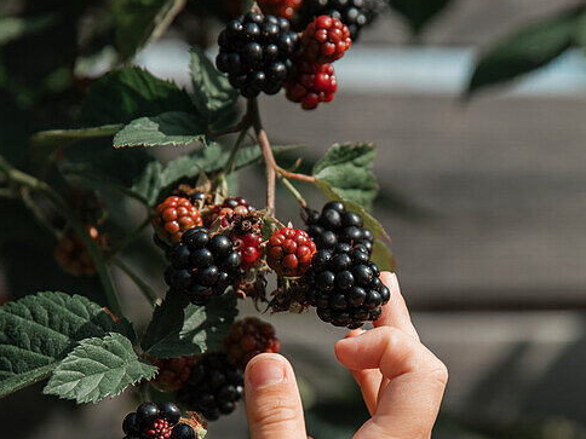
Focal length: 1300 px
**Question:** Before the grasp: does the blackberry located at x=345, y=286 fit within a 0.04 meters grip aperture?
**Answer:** yes

